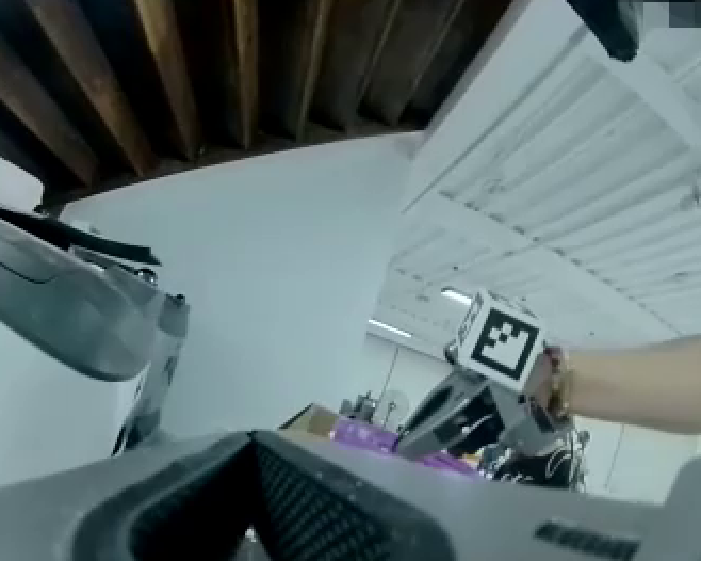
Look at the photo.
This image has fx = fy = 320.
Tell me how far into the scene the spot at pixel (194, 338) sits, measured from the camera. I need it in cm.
The spot at pixel (194, 338) sits about 136.6 centimeters away.
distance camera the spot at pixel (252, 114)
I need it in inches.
Maybe 52.6 inches.
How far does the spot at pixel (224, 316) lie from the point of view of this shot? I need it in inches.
Somewhere near 56.1 inches.
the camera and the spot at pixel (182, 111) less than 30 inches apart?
No
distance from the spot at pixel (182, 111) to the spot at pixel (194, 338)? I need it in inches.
Somewhere around 40.3 inches.
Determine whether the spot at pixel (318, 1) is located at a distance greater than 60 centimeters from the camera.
Yes
